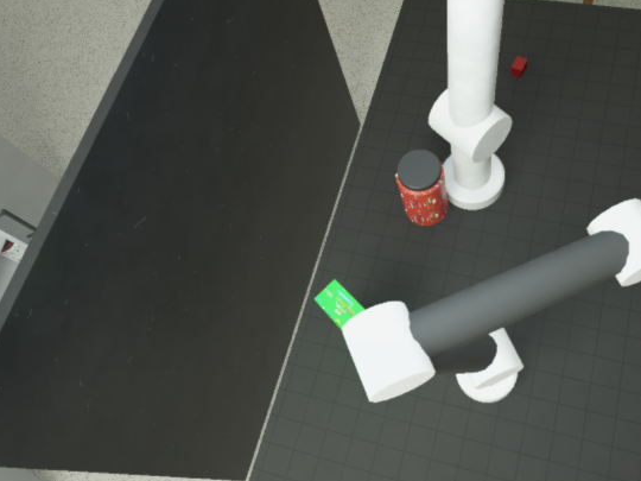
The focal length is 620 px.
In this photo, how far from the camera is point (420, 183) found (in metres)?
0.96

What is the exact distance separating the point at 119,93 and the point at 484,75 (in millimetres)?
504

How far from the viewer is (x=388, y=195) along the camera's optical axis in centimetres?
113.4

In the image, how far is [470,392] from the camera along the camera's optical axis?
3.080ft

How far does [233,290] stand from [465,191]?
556 mm

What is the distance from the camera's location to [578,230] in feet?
3.35

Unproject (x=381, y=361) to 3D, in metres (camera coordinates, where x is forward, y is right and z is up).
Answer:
(0.608, 0.060, -0.118)

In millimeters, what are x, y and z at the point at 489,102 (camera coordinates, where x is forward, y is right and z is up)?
(843, 234, 191)

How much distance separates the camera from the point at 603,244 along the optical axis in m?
0.68

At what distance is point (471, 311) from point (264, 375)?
3.447 feet

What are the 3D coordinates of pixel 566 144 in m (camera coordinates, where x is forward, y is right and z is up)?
(1.085, 0.444, 0.173)

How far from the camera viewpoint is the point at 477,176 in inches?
39.99

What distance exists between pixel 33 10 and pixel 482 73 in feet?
7.40

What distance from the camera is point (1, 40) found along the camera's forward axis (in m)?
2.47

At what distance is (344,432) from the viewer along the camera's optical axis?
3.272ft

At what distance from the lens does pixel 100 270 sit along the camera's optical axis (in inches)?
37.02
